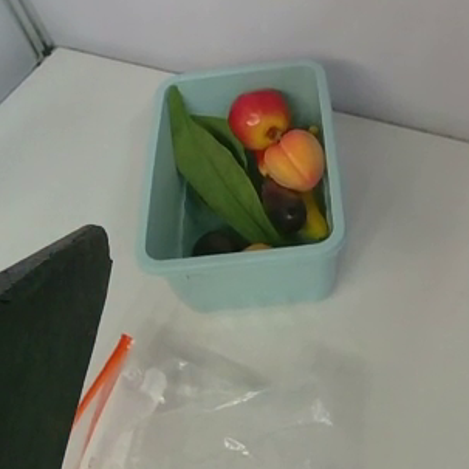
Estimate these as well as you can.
<question>If a camera held a short fixed distance away must tile images to capture a whole object, which of the red apple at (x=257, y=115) or the teal bin at (x=299, y=273) would need more tiles?</question>
<answer>The teal bin</answer>
<question>After setting the jaws for the teal bin at (x=299, y=273) and then reaching for the red apple, is the jaw gap too wide or too narrow?</question>
<answer>Too wide</answer>
